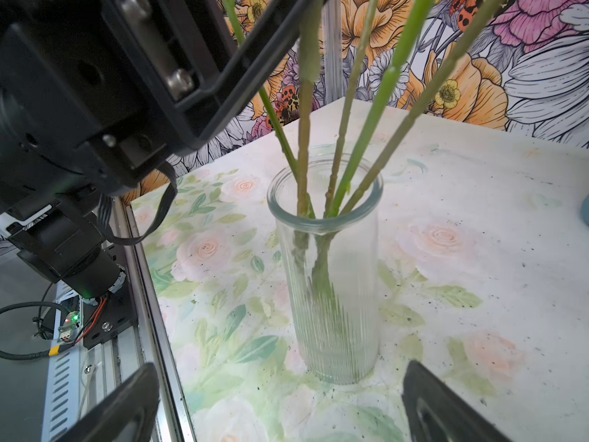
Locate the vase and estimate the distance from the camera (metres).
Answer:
(328, 286), 0.162 metres

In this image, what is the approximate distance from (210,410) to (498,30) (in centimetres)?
73.7

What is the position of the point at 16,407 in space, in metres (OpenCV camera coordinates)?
(-0.343, 0.214, 0.272)

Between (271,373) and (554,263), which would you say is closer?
(271,373)

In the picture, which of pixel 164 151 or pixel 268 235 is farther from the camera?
pixel 268 235

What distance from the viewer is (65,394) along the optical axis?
0.276 m

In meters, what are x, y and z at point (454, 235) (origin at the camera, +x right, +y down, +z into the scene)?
(0.224, 0.021, 0.361)

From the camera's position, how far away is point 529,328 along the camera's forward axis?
0.262 meters

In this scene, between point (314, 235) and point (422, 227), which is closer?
point (314, 235)

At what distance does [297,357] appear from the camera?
273 millimetres

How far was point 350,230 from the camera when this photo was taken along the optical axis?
13.5cm

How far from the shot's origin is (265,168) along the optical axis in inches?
23.06

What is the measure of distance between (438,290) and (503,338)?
69 mm

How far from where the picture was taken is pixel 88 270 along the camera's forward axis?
32.9cm

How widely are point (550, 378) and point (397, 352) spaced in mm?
126

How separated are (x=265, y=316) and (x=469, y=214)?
0.331m

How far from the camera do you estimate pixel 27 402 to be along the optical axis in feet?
0.901

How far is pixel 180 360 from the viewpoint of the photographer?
0.287 meters
